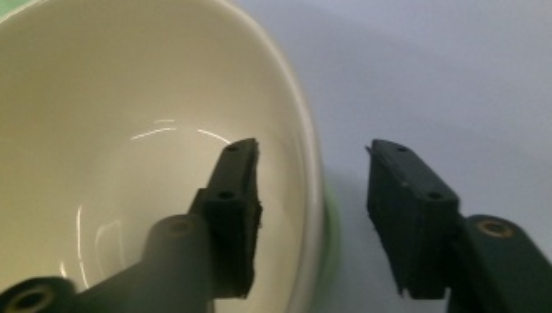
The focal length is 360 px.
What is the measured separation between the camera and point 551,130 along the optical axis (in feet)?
0.388

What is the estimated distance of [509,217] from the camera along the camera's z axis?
0.114 metres

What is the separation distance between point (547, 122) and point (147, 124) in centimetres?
13.6

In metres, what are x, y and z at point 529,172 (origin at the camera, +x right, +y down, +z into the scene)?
(0.083, 0.005, 0.116)

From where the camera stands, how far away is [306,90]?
14.5 cm

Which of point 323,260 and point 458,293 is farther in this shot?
point 323,260

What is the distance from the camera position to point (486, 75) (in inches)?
5.07

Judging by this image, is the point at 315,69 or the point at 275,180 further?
the point at 315,69

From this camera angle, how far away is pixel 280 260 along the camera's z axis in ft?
0.338

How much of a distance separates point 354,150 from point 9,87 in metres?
0.107

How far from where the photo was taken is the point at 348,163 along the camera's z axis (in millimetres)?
132

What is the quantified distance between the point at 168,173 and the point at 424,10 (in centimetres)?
11.8

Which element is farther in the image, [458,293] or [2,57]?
[2,57]

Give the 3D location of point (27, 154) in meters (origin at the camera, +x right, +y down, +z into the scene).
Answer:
(-0.072, -0.001, 0.105)

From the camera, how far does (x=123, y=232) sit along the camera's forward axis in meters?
0.121

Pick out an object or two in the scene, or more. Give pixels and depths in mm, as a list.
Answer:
- bowl [97, 154]: 123 mm

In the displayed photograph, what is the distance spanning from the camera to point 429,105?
0.429ft

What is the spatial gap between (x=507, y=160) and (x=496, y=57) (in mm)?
39
